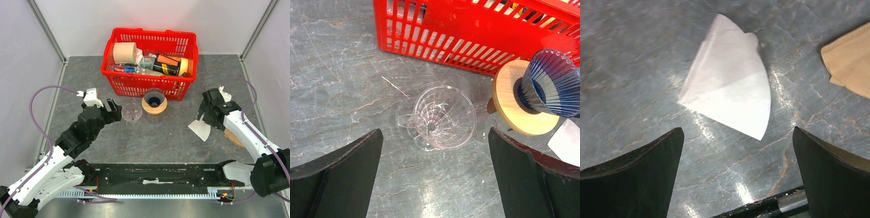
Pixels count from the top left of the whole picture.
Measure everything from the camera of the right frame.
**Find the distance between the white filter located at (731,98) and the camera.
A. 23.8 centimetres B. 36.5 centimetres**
A

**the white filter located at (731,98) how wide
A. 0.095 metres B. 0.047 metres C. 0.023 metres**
A

